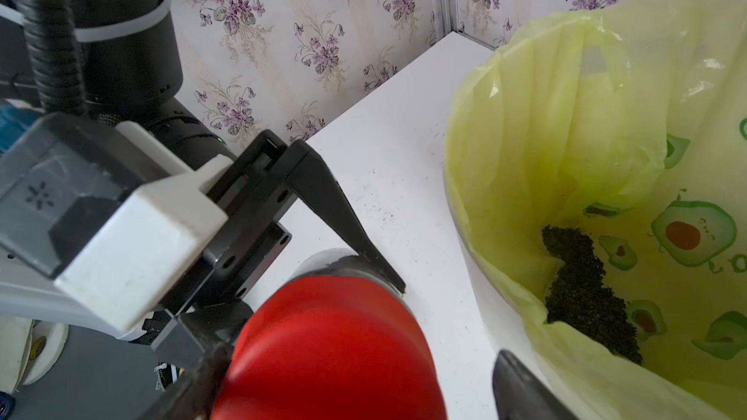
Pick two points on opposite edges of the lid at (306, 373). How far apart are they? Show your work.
Real size ≈ 5.4 cm
Edges: (227, 373), (436, 373)
Size in pixels = 436 − 227 = 209 px
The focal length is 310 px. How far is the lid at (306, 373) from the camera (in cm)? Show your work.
Distance = focal length × real size / size in pixels = 310 × 5.4 / 209 = 8.0 cm
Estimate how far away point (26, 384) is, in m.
0.60
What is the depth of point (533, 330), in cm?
14.6
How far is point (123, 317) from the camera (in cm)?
8.0
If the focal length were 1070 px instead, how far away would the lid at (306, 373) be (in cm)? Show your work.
Distance = focal length × real size / size in pixels = 1070 × 5.4 / 209 = 27.6 cm
